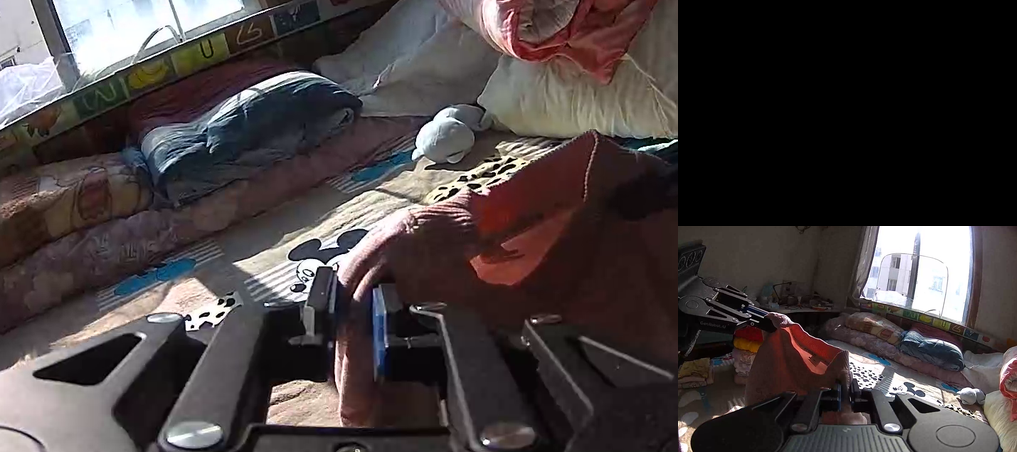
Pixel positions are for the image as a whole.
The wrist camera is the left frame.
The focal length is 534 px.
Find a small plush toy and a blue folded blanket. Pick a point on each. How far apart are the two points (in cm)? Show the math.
Small plush toy: at (447, 136), depth ≈ 113.3 cm
Blue folded blanket: at (251, 126), depth ≈ 129.2 cm
Gap across the image ≈ 45.3 cm
Depth gap = 129.2 - 113.3 = 15.9 cm
Distance = sqrt(gap across the image^2 + depth gap^2) = sqrt(45.3^2 + 15.9^2) = 48.0 cm
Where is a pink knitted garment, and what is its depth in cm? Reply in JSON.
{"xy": [578, 261], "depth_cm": 18.5}
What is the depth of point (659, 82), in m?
0.809
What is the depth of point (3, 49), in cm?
140.8
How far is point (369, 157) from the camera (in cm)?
131.1
